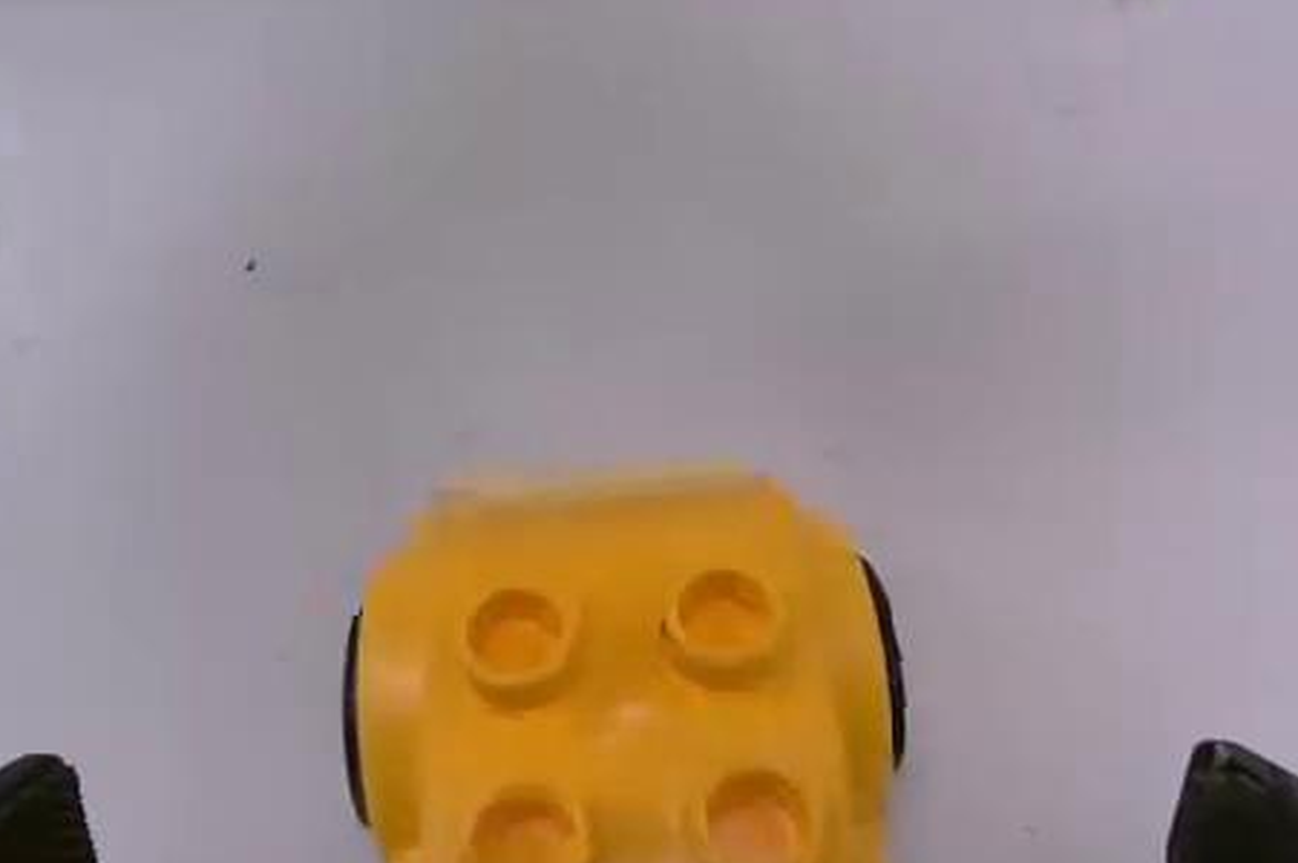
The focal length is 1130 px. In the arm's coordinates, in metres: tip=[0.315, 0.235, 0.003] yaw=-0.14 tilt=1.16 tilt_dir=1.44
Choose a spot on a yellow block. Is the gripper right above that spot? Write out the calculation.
Yellow block: pixel (625, 717)
Spot straight below the gripper: (627, 812)
Gap right in the image ≈ 0.001 m
Gap up in the image ≈ 0.003 m
Image right, in the arm's axes = (cos(yaw), sin(yaw)) = (cos(-0.14), sin(-0.14)) = (0.990, -0.140)
Image up, in the arm's axes = (-sin(yaw), cos(yaw)) = (0.140, 0.990)
Move = gap right × image right + gap up × image up = 0.001 × (0.990, -0.140) + 0.003 × (0.140, 0.990) = (0.001, 0.003) m
Goal = tip + move = (0.315, 0.235) + (0.001, 0.003) = (0.316, 0.238) m
Length of the move = √(0.001² + 0.003²) = 0.003 m
Lined up (within 0.02 m)? 0.003 < 0.02, so yes
